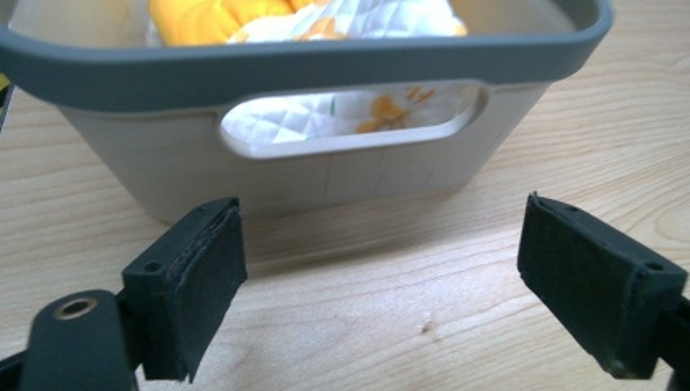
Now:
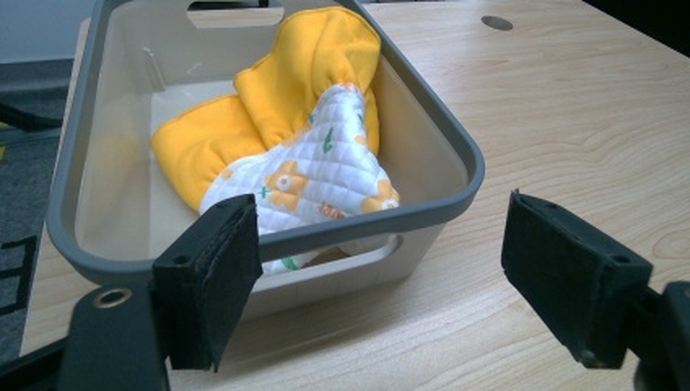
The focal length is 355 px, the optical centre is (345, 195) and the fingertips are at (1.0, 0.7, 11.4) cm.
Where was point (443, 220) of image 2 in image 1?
[547, 78]
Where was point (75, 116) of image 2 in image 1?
out of view
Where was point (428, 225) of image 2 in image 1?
[527, 81]
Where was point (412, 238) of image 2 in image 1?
[498, 105]
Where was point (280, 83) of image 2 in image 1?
out of view
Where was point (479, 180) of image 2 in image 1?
[605, 24]
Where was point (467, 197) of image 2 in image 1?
[590, 43]
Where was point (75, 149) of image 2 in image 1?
out of view
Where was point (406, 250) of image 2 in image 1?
[483, 127]
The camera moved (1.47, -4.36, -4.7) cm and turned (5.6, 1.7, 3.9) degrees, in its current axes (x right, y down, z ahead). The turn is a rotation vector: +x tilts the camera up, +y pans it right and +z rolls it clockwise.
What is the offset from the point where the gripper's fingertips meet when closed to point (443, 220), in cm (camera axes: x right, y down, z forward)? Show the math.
In image 1: (547, 78)
Lens distortion: small
Corrected for the turn = (547, 78) rotated by (-5.6, -1.7, -3.9) degrees = (521, 104)
Parallax in y = 104 − 220 = -116 px
Pixels from centre = 104 − 195 = -91 px
Depth = (focal length × move down − pixels from centre × move ahead) / parallax = (355 × (-4.36) − (-91) × (-4.7)) / (-116) = (-1547.8 − 427.7) / (-116) = -1975.5 / (-116) = 17.0 cm
Right of the camera = (x − centre x) × depth / focal length = (443 − 345) × 17.0 / 355 = 4.7 cm
Down from the camera = (y − centre y) × depth / focal length = (220 − 195) × 17.0 / 355 = 1.2 cm
Offset = (right, down, depth) − fingertips = (4.7, 1.2, 17.0) − (1.0, 0.7, 11.4) = (3.7, 0.5, 5.6) cm
Between the fingers? no
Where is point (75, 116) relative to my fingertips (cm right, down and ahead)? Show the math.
In image 1: out of view, so can't triangulate
Depth by eye ≈ 17.0 cm
Right of the camera ≈ -13.1 cm
Down from the camera ≈ -3.8 cm
Offset = (right, down, depth) − fingertips = (-13.1, -3.8, 17.0) − (1.0, 0.7, 11.4) = (-14.1, -4.5, 5.6) cm
Between the fingers? no
